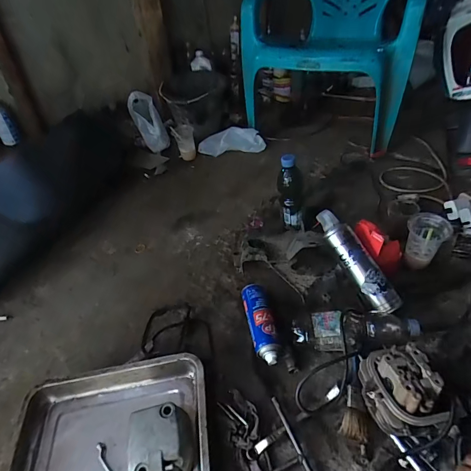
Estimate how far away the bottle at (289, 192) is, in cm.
86.8
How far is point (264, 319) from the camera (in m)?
0.703
